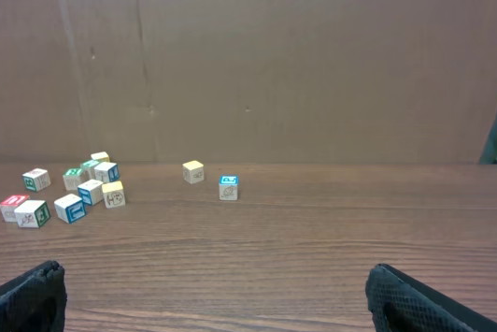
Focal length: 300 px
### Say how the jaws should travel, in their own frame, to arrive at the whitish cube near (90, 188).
It's 21.7 cm to the left, 16.2 cm down and 35.6 cm forward in the gripper's frame.

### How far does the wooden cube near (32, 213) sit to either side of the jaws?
Roughly 27.9 cm to the left.

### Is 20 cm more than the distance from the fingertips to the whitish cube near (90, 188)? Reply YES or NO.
NO

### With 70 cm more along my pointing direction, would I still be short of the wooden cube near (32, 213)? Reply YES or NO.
NO

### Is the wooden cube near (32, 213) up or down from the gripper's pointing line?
In the gripper frame, the vertical direction toward the wooden cube near (32, 213) is down.

